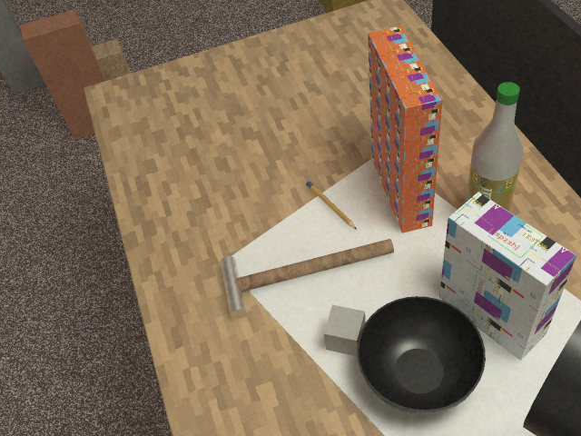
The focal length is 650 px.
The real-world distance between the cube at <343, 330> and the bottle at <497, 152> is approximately 35 cm.
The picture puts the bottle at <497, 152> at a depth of 96 cm.
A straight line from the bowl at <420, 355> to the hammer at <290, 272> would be 25 cm long.
